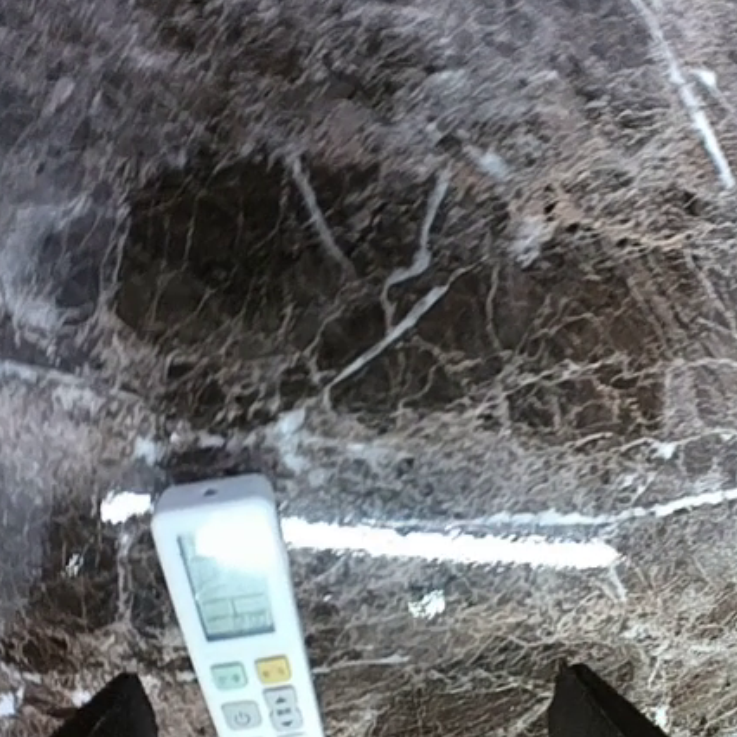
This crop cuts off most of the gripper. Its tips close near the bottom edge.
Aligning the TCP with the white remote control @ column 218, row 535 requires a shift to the left.
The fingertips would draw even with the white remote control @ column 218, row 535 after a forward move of 6.6 cm.
